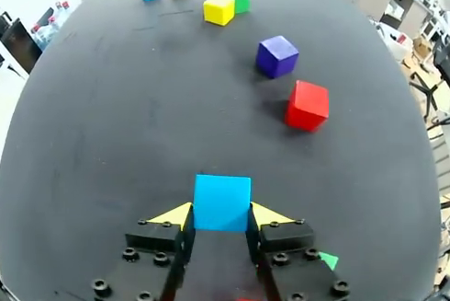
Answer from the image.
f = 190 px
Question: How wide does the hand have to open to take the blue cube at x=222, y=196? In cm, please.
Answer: Somewhere near 3.1 cm.

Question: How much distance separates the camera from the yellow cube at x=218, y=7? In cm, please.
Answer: Roughly 21.0 cm from the viewpoint.

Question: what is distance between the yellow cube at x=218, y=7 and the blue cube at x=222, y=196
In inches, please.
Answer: Approximately 8.7 in.

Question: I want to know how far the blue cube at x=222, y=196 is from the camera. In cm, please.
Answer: I'd say 10.2 cm.

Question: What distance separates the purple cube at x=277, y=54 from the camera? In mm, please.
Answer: I'd say 169 mm.

